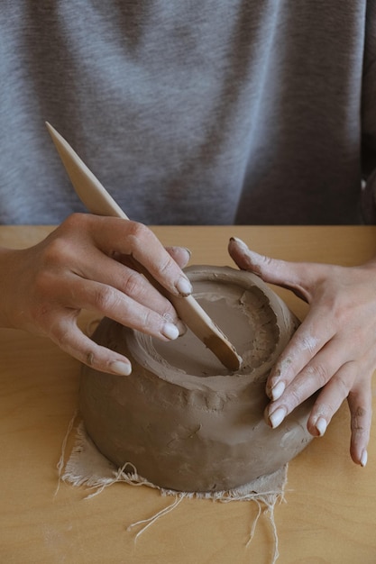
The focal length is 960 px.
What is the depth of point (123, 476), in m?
0.606
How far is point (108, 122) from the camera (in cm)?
78.7
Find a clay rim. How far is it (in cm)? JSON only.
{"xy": [228, 377], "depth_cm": 59.0}
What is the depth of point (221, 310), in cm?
64.1
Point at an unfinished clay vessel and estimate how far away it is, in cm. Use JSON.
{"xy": [197, 394], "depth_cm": 58.0}
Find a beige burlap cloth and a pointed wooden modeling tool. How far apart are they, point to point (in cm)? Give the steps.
Beige burlap cloth: at (109, 475), depth ≈ 61.0 cm
Pointed wooden modeling tool: at (113, 209), depth ≈ 58.3 cm
Offset in the image plane ≈ 16.7 cm
Depth offset = 61.0 - 58.3 = 2.7 cm
Straight-line distance = √(offset in the image plane² + depth offset²) = √(16.7² + 2.7²) = 16.9 cm
